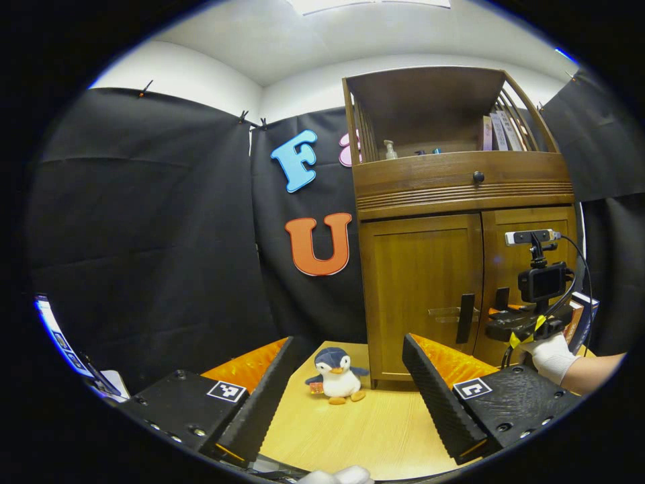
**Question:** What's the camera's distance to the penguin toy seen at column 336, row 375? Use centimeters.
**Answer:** 49.7 cm.

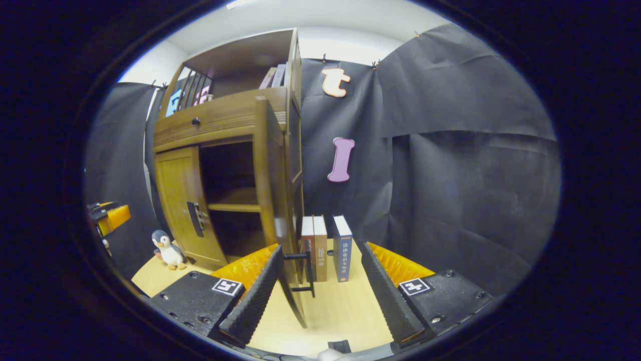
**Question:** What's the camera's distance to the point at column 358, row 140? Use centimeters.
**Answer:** 101.7 cm.

